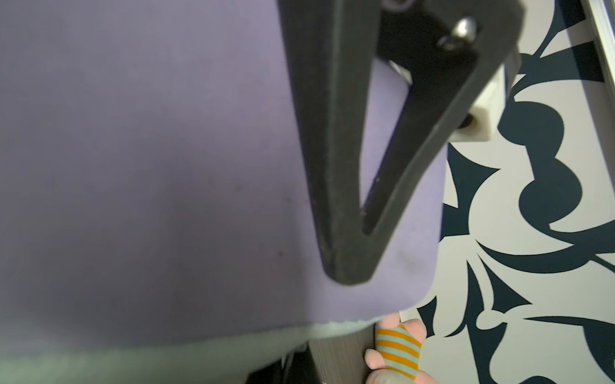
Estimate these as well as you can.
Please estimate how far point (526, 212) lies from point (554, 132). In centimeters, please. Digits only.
13.7

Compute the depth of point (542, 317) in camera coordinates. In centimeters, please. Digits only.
46.9

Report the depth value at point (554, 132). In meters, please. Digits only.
0.424

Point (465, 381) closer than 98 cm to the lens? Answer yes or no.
Yes.

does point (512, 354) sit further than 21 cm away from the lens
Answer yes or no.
Yes.

